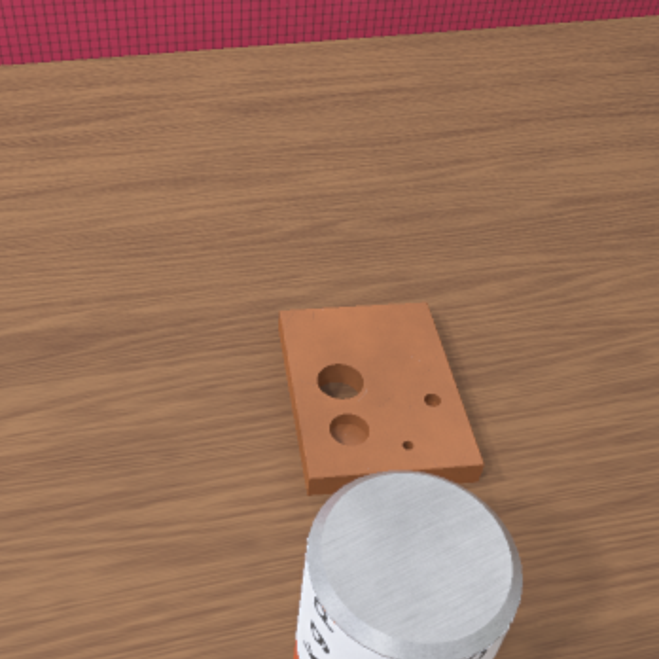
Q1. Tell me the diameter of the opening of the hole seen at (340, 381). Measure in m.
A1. 0.025

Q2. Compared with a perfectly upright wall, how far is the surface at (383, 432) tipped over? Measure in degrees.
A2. 90

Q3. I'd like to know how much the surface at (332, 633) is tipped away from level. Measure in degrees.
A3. 89

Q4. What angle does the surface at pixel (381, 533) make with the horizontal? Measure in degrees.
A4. 0

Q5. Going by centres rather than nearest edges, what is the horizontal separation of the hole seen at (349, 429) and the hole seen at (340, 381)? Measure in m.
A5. 0.032

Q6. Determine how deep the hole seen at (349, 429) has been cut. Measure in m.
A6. 0.008

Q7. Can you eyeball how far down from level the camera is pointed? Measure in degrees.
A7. 45

